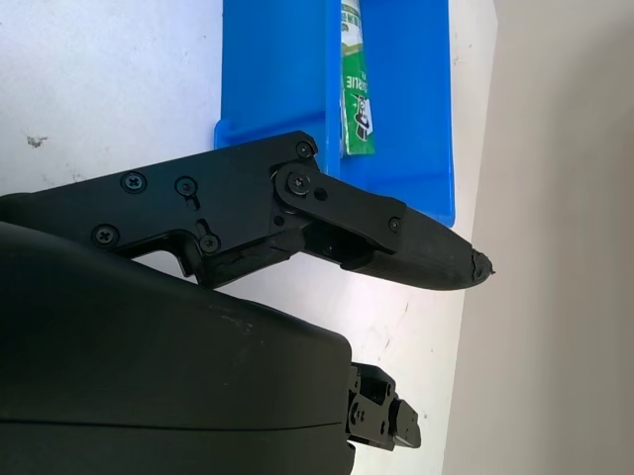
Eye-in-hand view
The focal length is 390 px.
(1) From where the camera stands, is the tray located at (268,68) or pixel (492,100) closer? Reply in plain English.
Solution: The tray located at (268,68), by the look of it.
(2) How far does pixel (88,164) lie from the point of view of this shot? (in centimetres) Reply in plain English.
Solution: Approximately 15.3 centimetres.
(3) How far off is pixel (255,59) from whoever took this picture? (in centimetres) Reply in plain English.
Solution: Looks like 19.0 centimetres.
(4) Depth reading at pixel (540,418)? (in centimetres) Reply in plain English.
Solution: It's roughly 51.1 centimetres from the lens.
